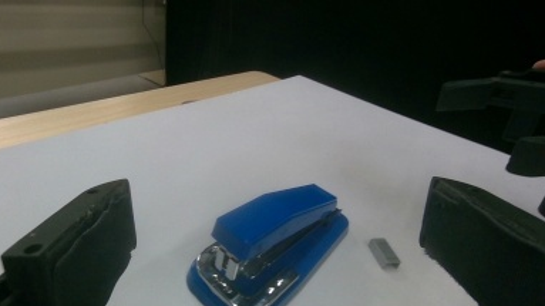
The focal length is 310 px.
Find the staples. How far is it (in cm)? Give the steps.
Location: (383, 252)
Edge pixels: (373, 238), (393, 268)
Span in pixels = √((393 − 373)² + (268 − 238)²) = 36 px
Real span ≈ 2.6 cm
Distance from the camera = focal length × real span ÷ span in pixels = 310 × 2.6 ÷ 36 = 22.4 cm
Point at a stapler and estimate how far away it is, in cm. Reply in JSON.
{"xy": [272, 241], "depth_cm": 17.2}
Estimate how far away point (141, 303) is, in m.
0.177
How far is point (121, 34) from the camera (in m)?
1.478
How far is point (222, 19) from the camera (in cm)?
109.6
